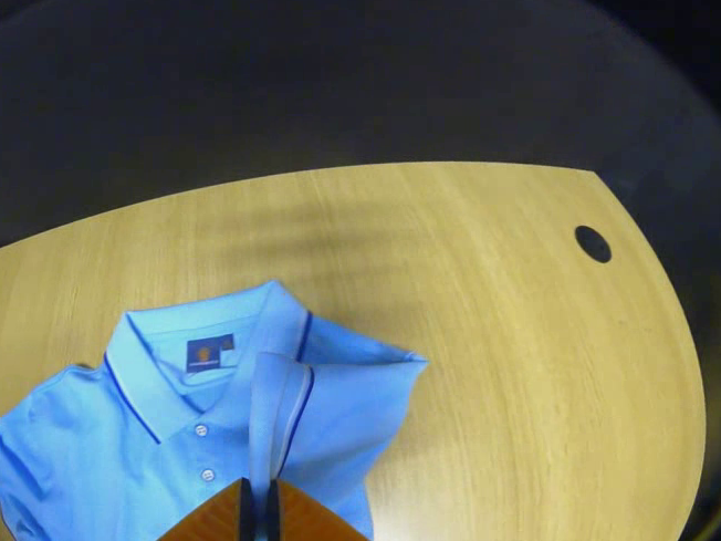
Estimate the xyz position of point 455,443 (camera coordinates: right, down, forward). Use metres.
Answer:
(0.078, 0.134, 0.225)

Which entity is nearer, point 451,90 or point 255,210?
point 451,90

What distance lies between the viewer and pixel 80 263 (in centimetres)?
29.4

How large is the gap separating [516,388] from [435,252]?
0.509 feet

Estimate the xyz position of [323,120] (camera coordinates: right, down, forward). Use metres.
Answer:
(-0.024, -0.162, 0.309)

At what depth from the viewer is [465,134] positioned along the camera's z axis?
0.36 m

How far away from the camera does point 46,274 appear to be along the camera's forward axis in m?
0.28

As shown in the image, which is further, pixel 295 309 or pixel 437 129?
pixel 437 129

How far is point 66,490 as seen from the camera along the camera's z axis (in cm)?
15.4

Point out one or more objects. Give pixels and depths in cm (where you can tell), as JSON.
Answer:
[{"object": "shirt", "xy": [162, 441], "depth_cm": 19.5}, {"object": "lifted sleeve", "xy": [274, 408]}]

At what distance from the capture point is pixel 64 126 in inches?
7.93

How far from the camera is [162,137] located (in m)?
0.27

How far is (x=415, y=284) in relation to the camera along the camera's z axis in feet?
1.01

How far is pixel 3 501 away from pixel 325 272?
1.316 feet

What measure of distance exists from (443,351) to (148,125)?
32.6cm

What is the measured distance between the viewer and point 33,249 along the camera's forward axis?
0.987ft

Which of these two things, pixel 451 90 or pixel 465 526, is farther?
pixel 451 90

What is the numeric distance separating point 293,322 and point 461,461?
177 mm
